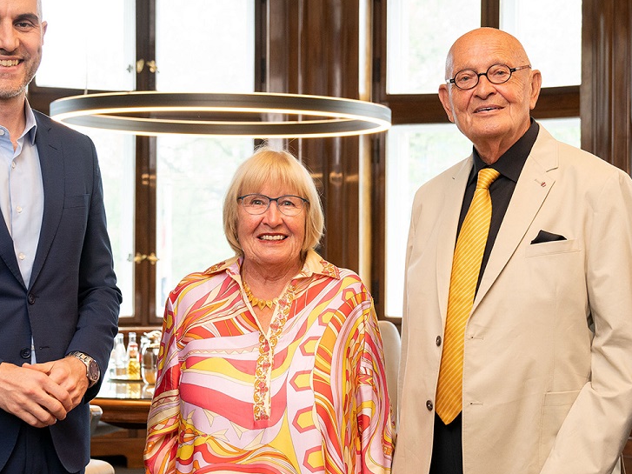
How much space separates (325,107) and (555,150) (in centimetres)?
251

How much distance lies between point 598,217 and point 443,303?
396 millimetres

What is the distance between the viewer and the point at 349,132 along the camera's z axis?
5768mm

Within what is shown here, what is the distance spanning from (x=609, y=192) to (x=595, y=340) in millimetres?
328

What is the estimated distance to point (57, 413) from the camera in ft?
7.02

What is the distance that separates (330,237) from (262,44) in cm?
163

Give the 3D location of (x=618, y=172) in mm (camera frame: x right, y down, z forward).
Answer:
(676, -145, 2277)

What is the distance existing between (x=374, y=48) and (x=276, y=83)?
82 centimetres

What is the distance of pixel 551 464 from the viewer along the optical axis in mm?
2146

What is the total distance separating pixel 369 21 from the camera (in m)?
8.11

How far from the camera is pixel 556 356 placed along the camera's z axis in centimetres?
223

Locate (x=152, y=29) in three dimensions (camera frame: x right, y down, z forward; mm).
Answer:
(-1271, -1622, 8235)

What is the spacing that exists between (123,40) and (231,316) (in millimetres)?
6112

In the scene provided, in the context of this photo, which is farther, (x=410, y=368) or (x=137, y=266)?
(x=137, y=266)

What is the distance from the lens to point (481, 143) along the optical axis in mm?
2401

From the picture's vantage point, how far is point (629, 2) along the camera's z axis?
688cm

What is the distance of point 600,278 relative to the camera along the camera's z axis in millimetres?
2210

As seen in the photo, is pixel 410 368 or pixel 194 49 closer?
pixel 410 368

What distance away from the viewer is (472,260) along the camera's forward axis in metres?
2.35

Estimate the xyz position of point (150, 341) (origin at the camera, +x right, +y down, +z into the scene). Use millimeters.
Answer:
(-904, 574, 5737)
